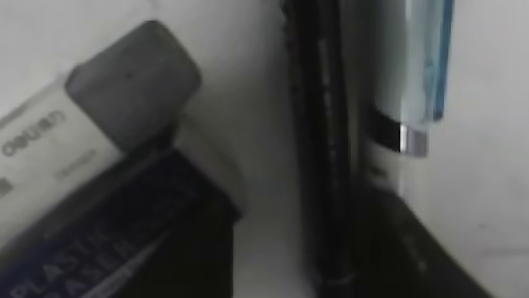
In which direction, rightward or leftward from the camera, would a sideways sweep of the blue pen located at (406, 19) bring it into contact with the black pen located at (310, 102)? leftward
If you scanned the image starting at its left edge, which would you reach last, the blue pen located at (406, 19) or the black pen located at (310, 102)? the blue pen
